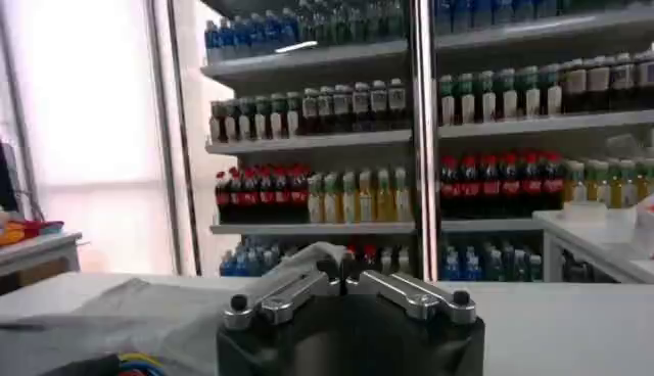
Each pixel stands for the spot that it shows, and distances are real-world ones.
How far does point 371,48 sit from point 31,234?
1.455 metres

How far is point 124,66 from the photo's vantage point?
7.268 feet

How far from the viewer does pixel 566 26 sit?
1170 mm

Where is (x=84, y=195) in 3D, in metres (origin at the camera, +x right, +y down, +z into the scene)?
(-1.795, 0.010, 2.439)

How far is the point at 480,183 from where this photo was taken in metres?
1.270

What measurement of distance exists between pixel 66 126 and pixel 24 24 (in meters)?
0.743

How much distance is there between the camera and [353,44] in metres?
1.380

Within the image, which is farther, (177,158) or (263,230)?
(177,158)

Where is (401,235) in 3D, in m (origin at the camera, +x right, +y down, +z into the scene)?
(0.322, 0.189, 1.555)

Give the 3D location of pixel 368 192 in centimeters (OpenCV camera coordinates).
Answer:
(15.0, -0.7, 135.6)

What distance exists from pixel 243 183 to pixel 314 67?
0.581 meters

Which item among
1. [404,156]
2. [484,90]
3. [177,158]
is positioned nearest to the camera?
[484,90]

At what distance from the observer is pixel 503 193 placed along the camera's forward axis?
125.0 cm

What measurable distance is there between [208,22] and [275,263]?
1.119 meters

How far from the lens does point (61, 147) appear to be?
7.953 feet

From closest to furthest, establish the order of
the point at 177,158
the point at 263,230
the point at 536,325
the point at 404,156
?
the point at 536,325, the point at 263,230, the point at 404,156, the point at 177,158

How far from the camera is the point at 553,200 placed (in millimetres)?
1227

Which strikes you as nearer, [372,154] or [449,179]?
[449,179]

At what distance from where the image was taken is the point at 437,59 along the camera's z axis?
138.3 centimetres

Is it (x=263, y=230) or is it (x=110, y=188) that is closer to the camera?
(x=263, y=230)

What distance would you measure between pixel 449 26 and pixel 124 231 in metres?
2.400

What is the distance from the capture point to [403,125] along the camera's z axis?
4.439 ft

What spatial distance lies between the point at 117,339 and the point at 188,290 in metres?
0.149
